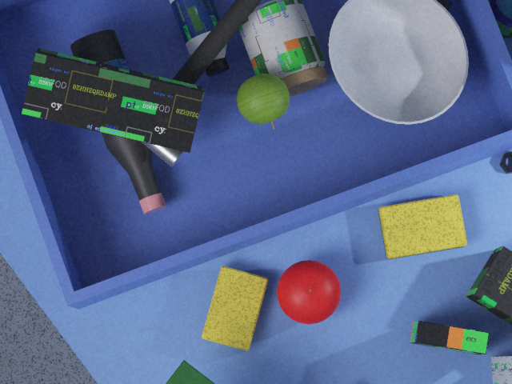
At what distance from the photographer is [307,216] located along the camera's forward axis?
1851mm

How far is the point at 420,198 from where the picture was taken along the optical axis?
6.476ft

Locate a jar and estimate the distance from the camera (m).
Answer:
(284, 45), 1.905 m

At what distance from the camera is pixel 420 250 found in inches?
76.35

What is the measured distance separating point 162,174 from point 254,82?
0.19 meters

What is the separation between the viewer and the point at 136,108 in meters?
1.82

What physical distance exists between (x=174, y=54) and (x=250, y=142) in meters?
0.15

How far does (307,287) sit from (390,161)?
0.682 feet

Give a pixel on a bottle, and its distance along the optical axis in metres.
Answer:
(198, 27), 1.942 metres

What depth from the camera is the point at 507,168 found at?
1.96m

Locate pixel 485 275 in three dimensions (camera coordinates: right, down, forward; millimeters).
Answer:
(279, 102, 1892)

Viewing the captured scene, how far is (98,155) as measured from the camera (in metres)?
1.98

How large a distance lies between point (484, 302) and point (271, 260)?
0.892ft

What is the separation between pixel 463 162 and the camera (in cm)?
190.0

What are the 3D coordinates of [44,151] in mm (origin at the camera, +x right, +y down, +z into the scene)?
(-269, -51, 1978)

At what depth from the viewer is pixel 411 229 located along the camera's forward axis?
194.2 cm
